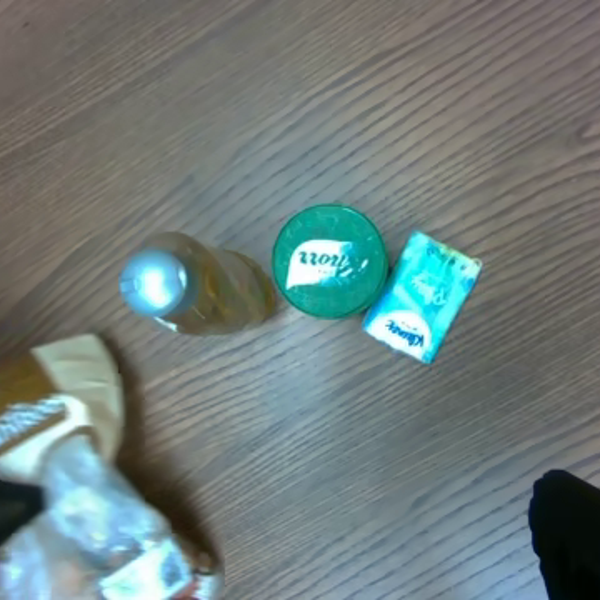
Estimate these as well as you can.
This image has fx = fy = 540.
Identify whether the green-lidded jar is left or right of the gripper in the image.
=> right
Tell me the along-axis distance from the gripper's tips to the teal wipes packet. Use mm.
=> 243
Where does the teal wipes packet sit laterally compared with the fingertips (mm)?
=> right: 86
